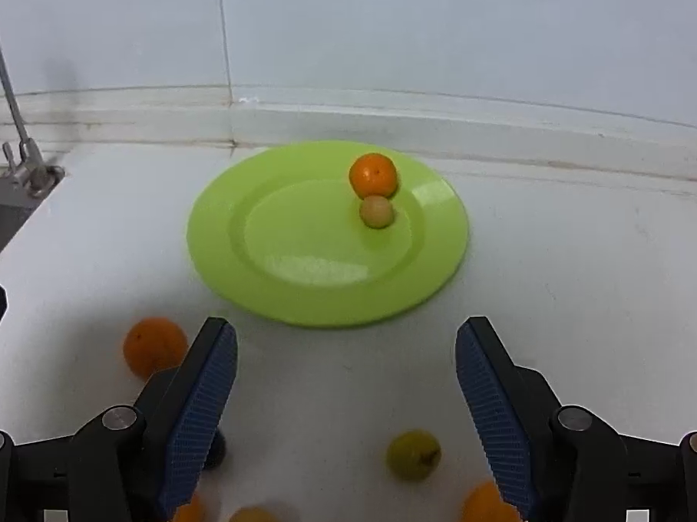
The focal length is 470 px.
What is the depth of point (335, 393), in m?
0.26
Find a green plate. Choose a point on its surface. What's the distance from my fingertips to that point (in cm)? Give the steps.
Where the fingertips would meet: at (349, 329), depth ≈ 12.9 cm
Green plate: at (263, 263), depth ≈ 34.1 cm
Forward = object depth − fingertip depth = 34.1 − 12.9 = 21.2 cm
Right of the fingertips ≈ -6.1 cm
Down from the fingertips ≈ 1.0 cm
Distance = √(forward² + right² + down²) = √(21.2² + (-6.1)² + 1.0²) = 22.1 cm
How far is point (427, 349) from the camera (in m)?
0.29
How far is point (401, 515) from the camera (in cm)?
20.0
